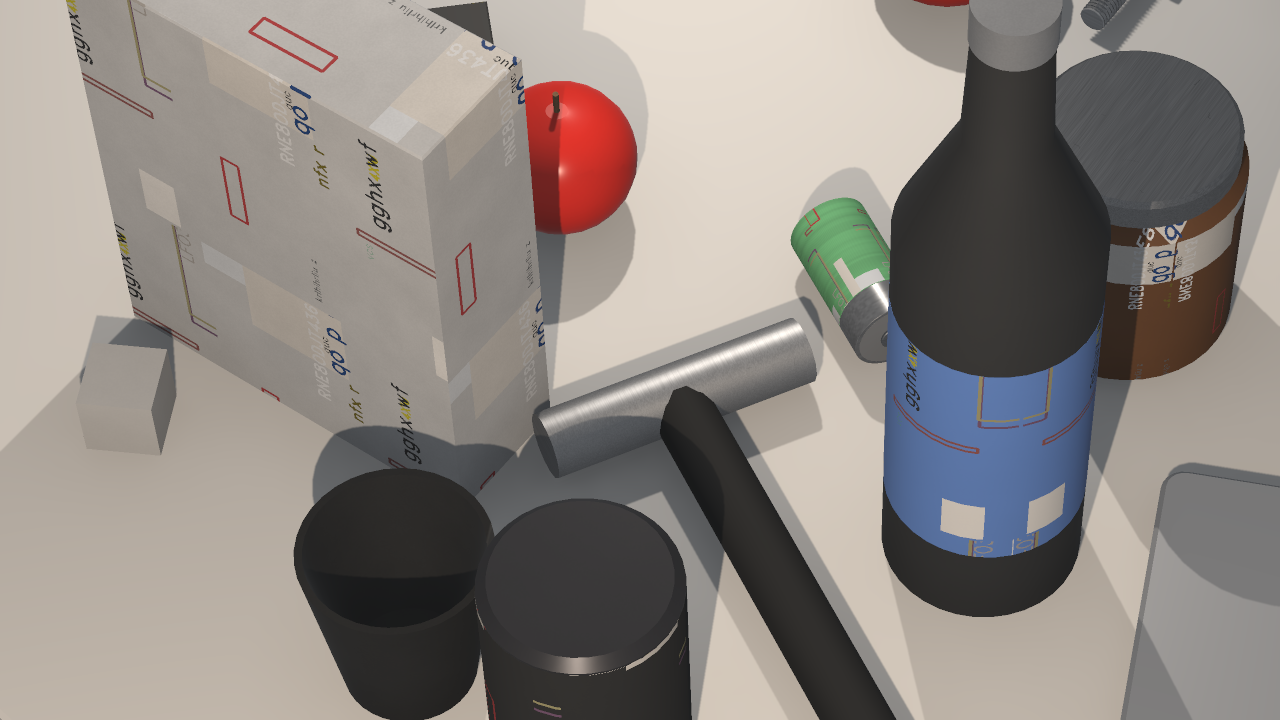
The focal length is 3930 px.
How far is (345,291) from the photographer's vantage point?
4.775 feet

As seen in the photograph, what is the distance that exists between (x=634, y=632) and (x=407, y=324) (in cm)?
16.3

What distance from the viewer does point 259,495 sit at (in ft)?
5.013

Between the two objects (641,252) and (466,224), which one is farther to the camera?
(641,252)

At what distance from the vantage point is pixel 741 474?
1.497m

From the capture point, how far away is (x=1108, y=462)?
1.525m

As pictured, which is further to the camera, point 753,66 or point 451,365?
point 753,66

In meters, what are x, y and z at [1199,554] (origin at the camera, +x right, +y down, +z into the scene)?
(0.211, 0.073, 1.483)

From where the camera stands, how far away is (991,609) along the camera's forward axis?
147.9 centimetres

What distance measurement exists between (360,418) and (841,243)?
7.98 inches

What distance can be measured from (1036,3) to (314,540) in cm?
34.8

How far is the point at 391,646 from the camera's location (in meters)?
1.405

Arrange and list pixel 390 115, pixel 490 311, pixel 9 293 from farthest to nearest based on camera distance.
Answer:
pixel 9 293, pixel 490 311, pixel 390 115

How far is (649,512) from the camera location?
151.7 cm

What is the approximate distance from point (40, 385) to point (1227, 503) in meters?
0.469

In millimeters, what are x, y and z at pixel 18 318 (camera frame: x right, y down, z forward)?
(-251, -17, 1585)

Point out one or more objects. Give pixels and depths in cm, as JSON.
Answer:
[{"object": "battery", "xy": [848, 271], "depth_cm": 154.7}, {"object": "cup", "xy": [397, 578], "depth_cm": 147.7}]

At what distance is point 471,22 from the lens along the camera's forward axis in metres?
1.648
